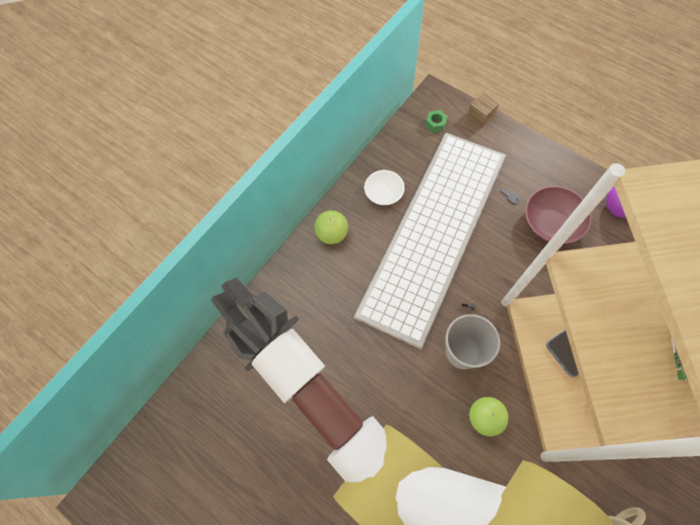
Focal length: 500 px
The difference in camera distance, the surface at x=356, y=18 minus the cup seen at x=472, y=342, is 1548 mm.
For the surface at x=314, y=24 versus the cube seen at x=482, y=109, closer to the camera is the cube seen at x=482, y=109.
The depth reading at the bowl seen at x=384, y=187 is 998 mm.
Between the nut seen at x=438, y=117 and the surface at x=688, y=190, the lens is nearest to the surface at x=688, y=190.
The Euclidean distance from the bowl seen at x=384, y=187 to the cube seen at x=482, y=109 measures 256 mm.
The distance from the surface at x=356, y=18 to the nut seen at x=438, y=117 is 1632 mm.
